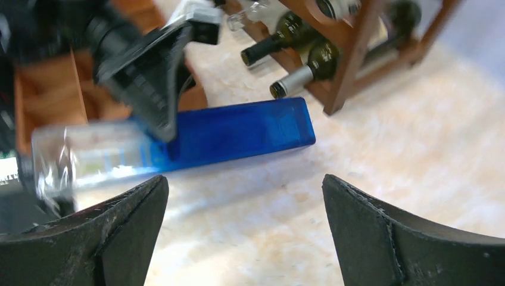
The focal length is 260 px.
Prompt: If the bottle at (320, 68) moves to the left, does it get farther from the gripper?
1: No 2: Yes
Response: 1

Prompt: Pick right or left: where is the wooden compartment tray at (60, 98) relative to the gripper jaws in the photo?
1: right 2: left
Response: 2

